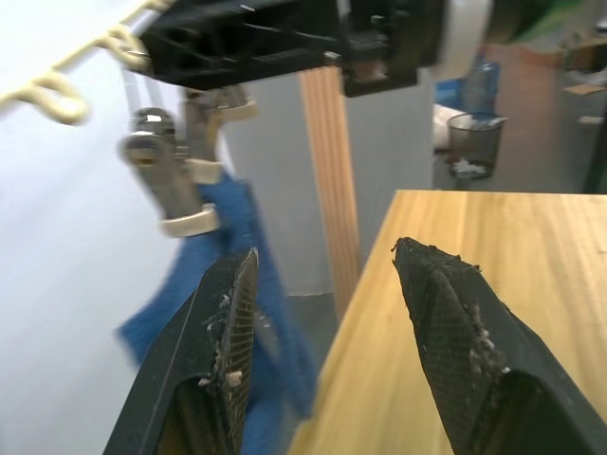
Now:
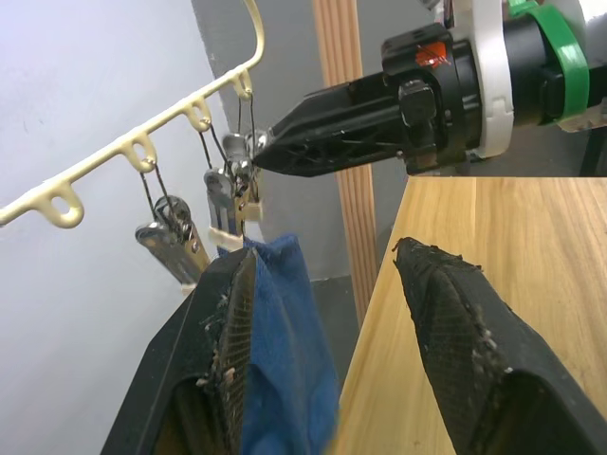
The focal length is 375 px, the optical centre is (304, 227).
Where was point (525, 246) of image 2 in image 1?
[512, 265]
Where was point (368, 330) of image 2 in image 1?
[337, 350]
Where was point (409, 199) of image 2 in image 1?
[394, 212]
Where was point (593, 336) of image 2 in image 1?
[580, 364]
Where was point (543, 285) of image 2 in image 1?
[529, 307]
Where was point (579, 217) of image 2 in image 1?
[570, 235]
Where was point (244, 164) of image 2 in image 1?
moved
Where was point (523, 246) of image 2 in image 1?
[509, 265]
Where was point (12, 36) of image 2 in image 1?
out of view
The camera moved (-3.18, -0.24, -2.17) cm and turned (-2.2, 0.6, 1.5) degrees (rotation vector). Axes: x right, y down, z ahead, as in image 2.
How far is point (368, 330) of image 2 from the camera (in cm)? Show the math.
Match in image 1: (337, 350)
Lens distortion: small
Without the rotation = (337, 350) rotated by (2.2, -0.6, -1.5) degrees = (336, 333)
Disparity in x = 336 - 368 = -32 px
Pixels from centre = 336 - 304 = 32 px
Depth = (focal length * move right - pixels from centre * move ahead) / disparity = (375 * (-3.18) - 32 * (-2.17)) / (-32) = (-1192.5 - (-69.44)) / (-32) = -1123.06 / (-32) = 35.1 cm
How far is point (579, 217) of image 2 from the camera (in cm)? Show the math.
Match in image 1: (570, 235)
Lens distortion: small
Without the rotation = (570, 235) rotated by (2.2, -0.6, -1.5) degrees = (564, 214)
Disparity in x = 564 - 579 = -15 px
Pixels from centre = 564 - 304 = 260 px
Depth = (focal length * move right - pixels from centre * move ahead) / disparity = (375 * (-3.18) - 260 * (-2.17)) / (-15) = (-1192.5 - (-564.2)) / (-15) = -628.3 / (-15) = 41.9 cm
